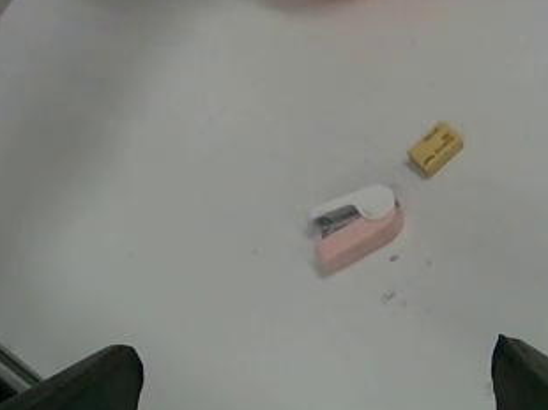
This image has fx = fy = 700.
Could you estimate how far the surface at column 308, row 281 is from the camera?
48.5 cm
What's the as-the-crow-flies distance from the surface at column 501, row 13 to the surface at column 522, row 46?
3.5 cm
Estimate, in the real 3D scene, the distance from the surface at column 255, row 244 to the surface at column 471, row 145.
16.9 cm
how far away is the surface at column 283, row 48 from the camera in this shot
58.5 cm
